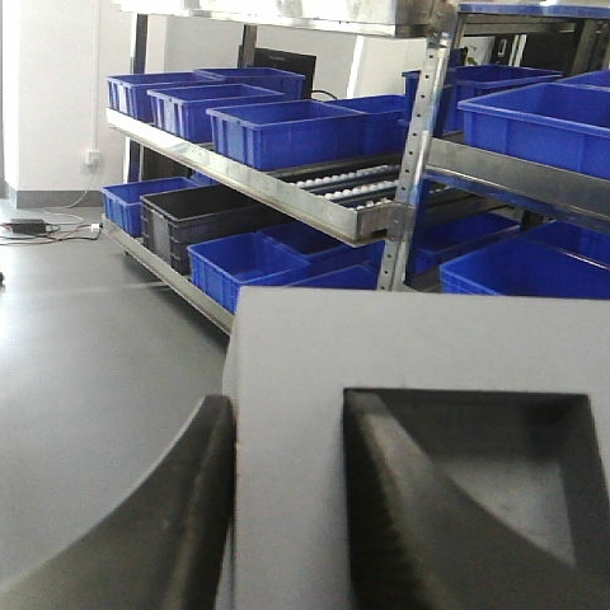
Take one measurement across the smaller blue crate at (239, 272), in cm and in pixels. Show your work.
Actual span ≈ 44.5 cm
Opposite edges: (194, 282), (304, 258)
Span in the image = sqrt((304 - 194)^2 + (282 - 258)^2) = 113 px
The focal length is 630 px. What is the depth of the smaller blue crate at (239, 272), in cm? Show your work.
Depth = focal length * actual span / span in the image = 630 * 44.5 / 113 = 248.1 cm
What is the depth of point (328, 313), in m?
0.12
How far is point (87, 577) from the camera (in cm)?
6.3
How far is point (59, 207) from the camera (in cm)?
393.6
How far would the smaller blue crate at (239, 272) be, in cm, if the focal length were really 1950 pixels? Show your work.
Depth = focal length * actual span / span in the image = 1950 * 44.5 / 113 = 767.9 cm
